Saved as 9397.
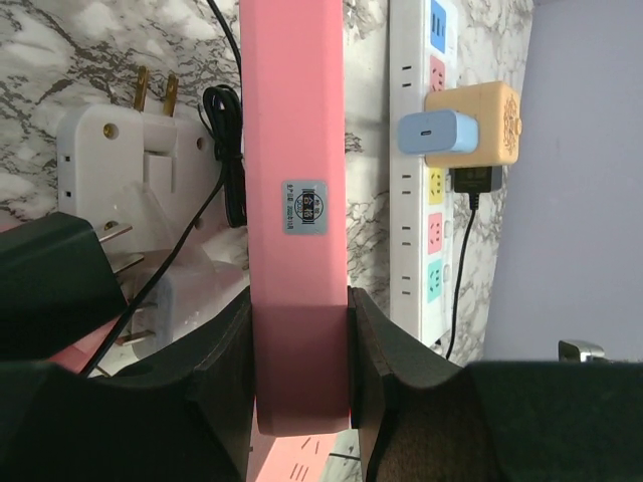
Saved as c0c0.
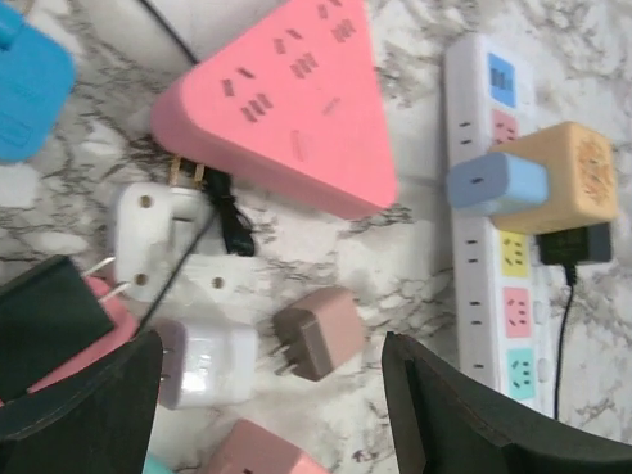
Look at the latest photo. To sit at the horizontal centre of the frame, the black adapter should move right.
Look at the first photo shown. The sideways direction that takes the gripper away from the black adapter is right.
